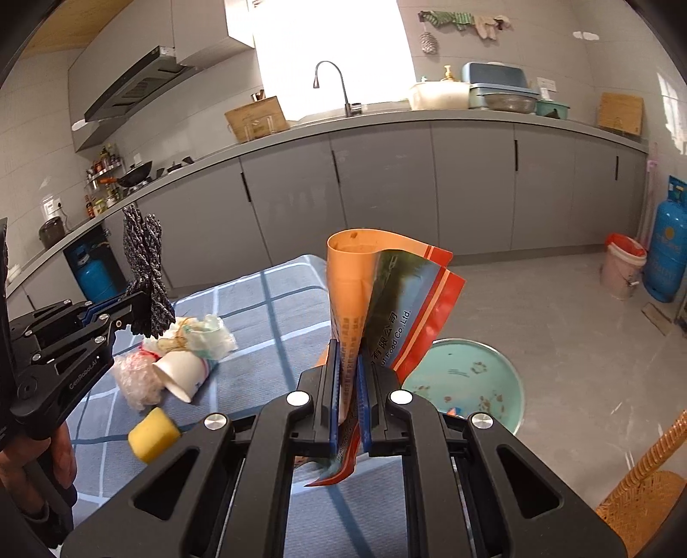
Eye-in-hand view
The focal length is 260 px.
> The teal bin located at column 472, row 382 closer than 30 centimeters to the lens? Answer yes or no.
no
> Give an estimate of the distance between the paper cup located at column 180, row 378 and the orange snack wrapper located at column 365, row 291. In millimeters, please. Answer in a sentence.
The straight-line distance between the paper cup located at column 180, row 378 and the orange snack wrapper located at column 365, row 291 is 280 millimeters.
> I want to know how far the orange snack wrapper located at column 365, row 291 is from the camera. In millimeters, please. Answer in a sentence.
Measured from the camera, the orange snack wrapper located at column 365, row 291 is 102 millimeters away.
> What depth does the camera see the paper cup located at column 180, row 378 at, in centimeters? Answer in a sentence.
The z-distance from the camera to the paper cup located at column 180, row 378 is 25.8 centimeters.
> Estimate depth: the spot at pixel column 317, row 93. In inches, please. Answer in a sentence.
In camera coordinates, the spot at pixel column 317, row 93 has a depth of 51.7 inches.
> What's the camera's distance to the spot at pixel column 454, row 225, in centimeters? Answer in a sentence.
The camera is separated from the spot at pixel column 454, row 225 by 115.0 centimeters.
